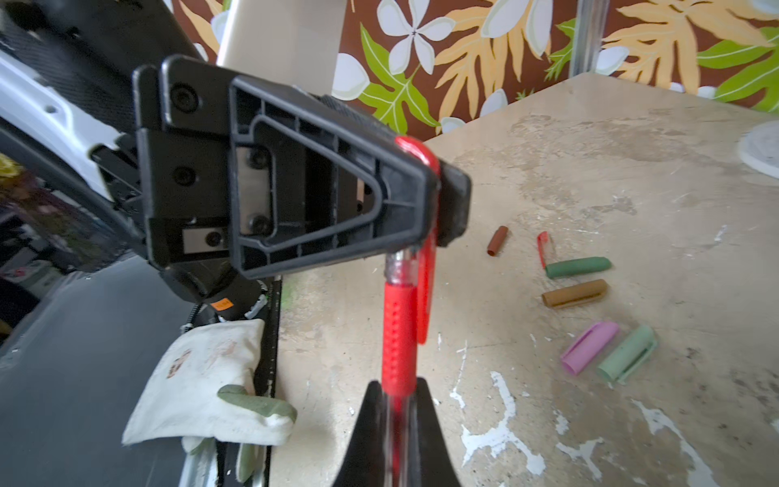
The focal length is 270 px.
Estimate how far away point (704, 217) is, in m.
0.29
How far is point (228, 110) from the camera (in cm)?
9.2
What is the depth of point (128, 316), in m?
0.48
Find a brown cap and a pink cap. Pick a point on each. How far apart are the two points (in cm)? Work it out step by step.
Brown cap: at (499, 237), depth ≈ 34.1 cm
Pink cap: at (601, 332), depth ≈ 23.6 cm
Offset across the image ≈ 9.1 cm
Depth offset = 34.1 − 23.6 = 10.5 cm
Straight-line distance = √(offset across the image² + depth offset²) = √(9.1² + 10.5²) = 13.9 cm
